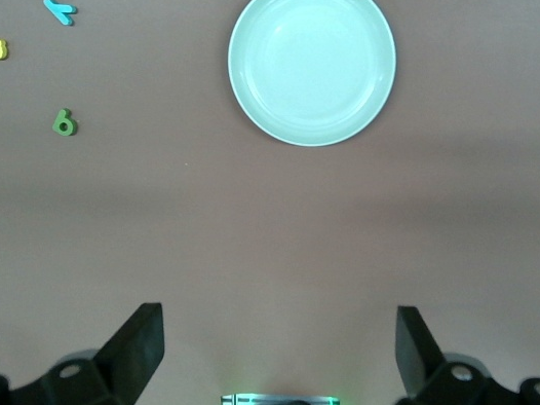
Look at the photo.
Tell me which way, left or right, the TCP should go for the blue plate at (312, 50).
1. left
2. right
2
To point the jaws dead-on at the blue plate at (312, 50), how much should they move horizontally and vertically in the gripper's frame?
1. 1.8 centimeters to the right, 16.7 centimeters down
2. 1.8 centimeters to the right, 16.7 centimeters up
2
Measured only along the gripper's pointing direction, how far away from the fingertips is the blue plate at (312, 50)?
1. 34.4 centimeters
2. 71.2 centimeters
1
